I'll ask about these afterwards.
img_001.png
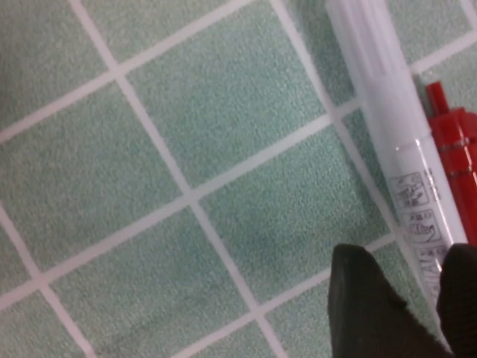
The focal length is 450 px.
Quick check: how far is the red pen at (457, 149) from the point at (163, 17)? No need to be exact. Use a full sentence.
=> The real-world distance between the red pen at (457, 149) and the point at (163, 17) is approximately 3 inches.
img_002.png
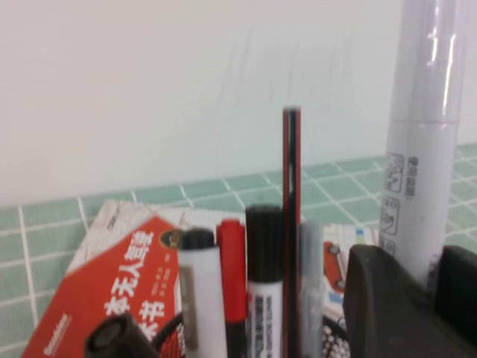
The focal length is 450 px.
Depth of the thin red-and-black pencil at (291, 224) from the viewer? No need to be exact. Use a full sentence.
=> The camera sees the thin red-and-black pencil at (291, 224) at a depth of 7 inches.
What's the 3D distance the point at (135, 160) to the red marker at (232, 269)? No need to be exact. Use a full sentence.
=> A straight line from the point at (135, 160) to the red marker at (232, 269) would be 10 inches long.
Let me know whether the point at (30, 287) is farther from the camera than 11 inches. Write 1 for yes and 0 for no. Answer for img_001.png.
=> 0
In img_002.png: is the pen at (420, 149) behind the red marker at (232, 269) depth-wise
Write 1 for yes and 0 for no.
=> 0
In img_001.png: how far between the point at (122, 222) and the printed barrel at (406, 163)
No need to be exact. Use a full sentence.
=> The Euclidean distance from the point at (122, 222) to the printed barrel at (406, 163) measures 3 inches.
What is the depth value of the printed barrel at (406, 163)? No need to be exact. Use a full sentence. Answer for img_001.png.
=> Seen from the camera, the printed barrel at (406, 163) lies at a depth of 5 inches.
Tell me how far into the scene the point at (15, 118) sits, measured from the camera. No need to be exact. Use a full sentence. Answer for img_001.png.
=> The point at (15, 118) lies at roughly 5 inches from the camera.
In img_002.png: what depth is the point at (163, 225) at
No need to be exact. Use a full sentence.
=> From where the picture was taken, the point at (163, 225) is about 14 inches away.
